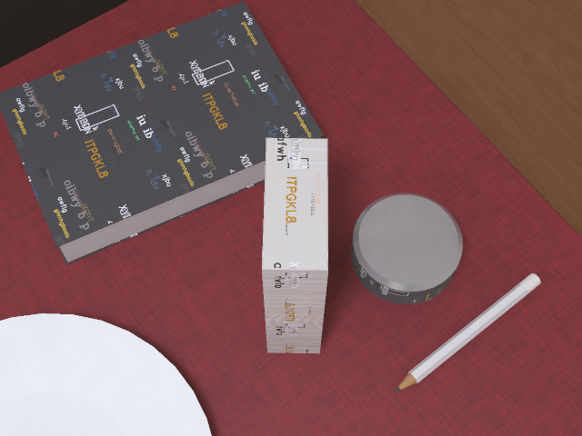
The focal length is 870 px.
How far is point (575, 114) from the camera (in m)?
1.531
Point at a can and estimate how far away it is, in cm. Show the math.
Pixel: (406, 248)
Opposite edges: (388, 301), (423, 196)
Size in pixels = √((423 − 388)² + (301 − 196)²) = 111 px
True size ≈ 8.8 cm
Depth = focal length × true size ÷ size in pixels = 870 × 8.8 ÷ 111 = 69.0 cm
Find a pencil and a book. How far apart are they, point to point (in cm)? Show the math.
Pencil: at (469, 331), depth ≈ 66.6 cm
Book: at (153, 129), depth ≈ 71.8 cm
Gap across the image ≈ 29.6 cm
Depth gap = 71.8 − 66.6 = 5.2 cm
Straight-line distance = √(gap across the image² + depth gap²) = √(29.6² + 5.2²) = 30.1 cm
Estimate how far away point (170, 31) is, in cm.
76.4
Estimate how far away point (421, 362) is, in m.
0.658
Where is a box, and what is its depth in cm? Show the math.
Pixel: (295, 243)
Opposite edges: (263, 245), (327, 245)
Size in pixels = 327 − 263 = 64 px
True size ≈ 3.9 cm
Depth = focal length × true size ÷ size in pixels = 870 × 3.9 ÷ 64 = 53.0 cm
